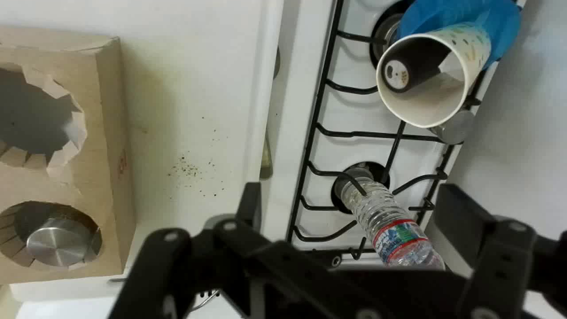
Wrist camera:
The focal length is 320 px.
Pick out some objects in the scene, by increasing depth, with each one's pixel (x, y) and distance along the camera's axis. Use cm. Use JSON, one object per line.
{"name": "silver metal cylinder", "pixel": [58, 242], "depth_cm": 27.2}
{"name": "cardboard box", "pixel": [64, 144], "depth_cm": 29.0}
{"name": "black cylindrical object", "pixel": [413, 61], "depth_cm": 30.7}
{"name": "paper cup", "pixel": [432, 102], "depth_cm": 33.8}
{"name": "silver metal cylinder", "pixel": [454, 130], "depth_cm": 39.1}
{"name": "clear plastic bottle", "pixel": [395, 237], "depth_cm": 39.2}

